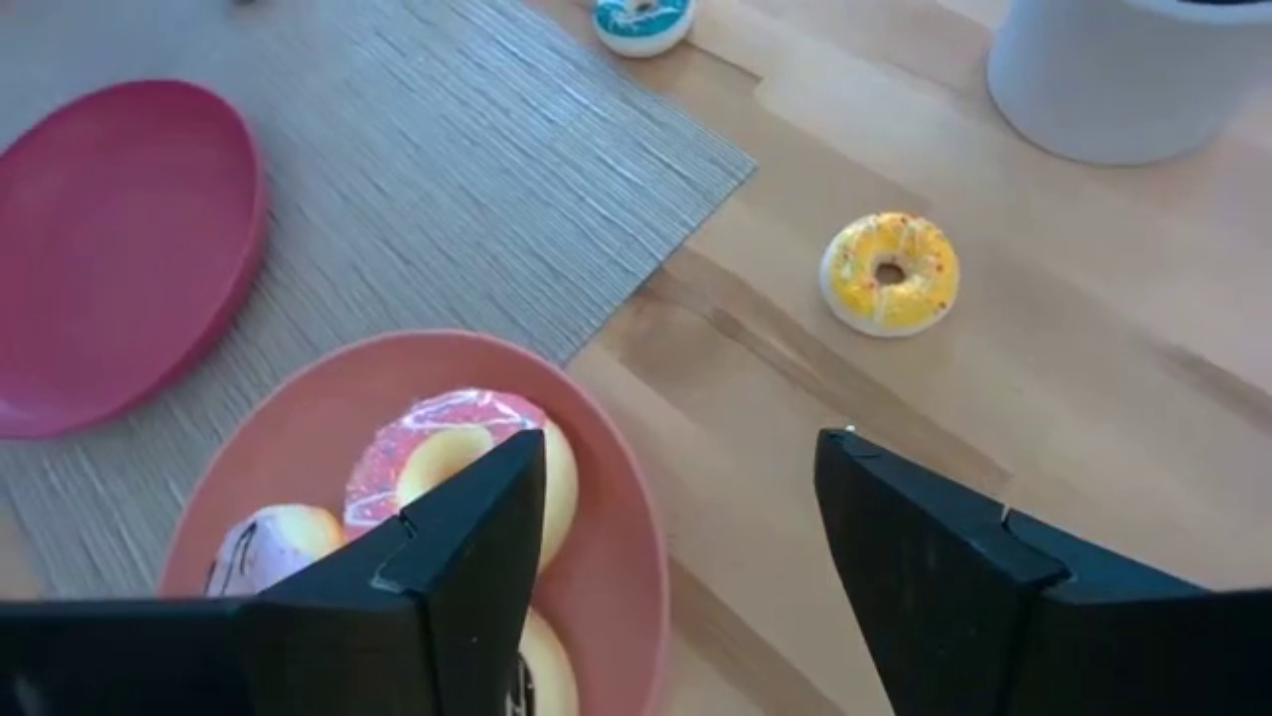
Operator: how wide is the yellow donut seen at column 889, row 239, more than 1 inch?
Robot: yes
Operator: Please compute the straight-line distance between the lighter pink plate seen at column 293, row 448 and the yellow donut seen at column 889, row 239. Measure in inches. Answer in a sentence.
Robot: My estimate is 9.9 inches.
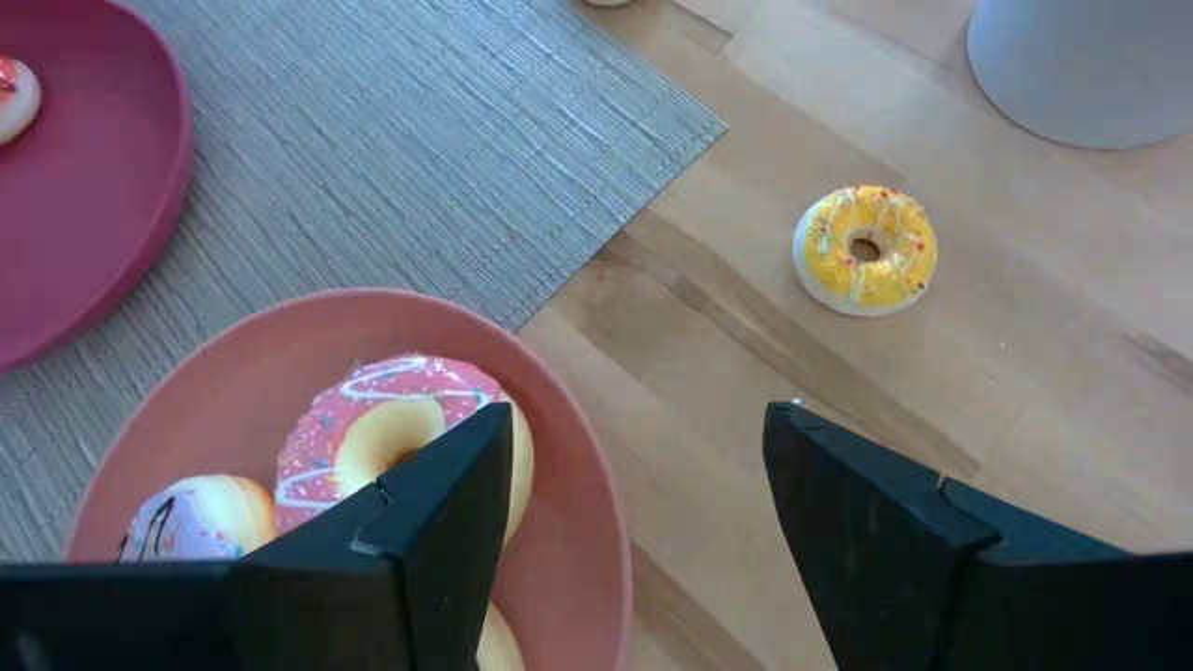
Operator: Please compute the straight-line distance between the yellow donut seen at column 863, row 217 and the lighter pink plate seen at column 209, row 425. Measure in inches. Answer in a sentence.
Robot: My estimate is 10.1 inches.
